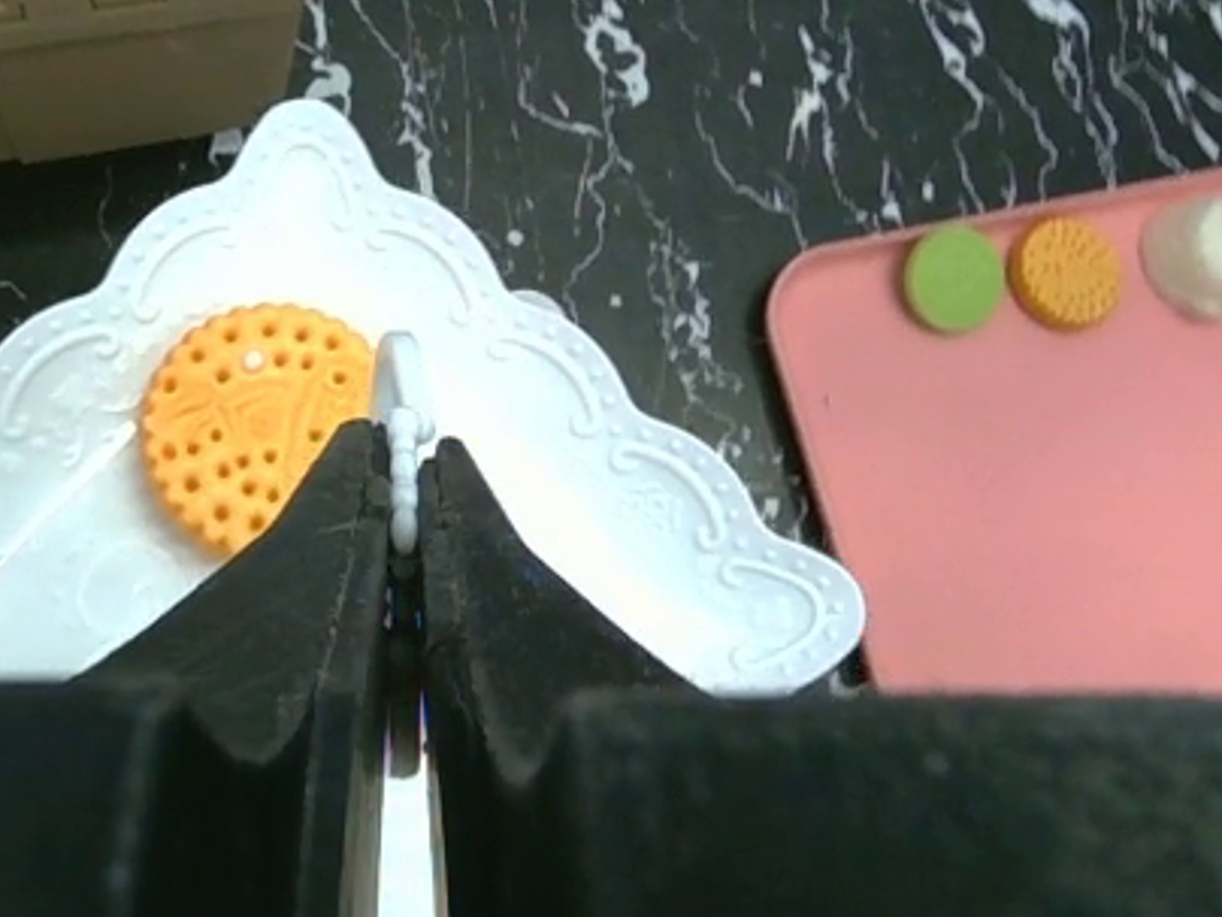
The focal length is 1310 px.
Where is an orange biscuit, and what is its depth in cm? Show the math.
Pixel: (1066, 273)
Edge pixels: (1024, 233), (1105, 315)
Size in pixels = sqrt((1105 - 1024)^2 + (315 - 233)^2) = 115 px
Actual size ≈ 4.8 cm
Depth = focal length * actual size / size in pixels = 1310 * 4.8 / 115 = 54.7 cm
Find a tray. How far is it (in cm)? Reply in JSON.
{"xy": [1066, 485], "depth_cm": 54.2}
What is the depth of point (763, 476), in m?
0.529
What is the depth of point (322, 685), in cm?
8.0
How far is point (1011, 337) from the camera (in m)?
0.557
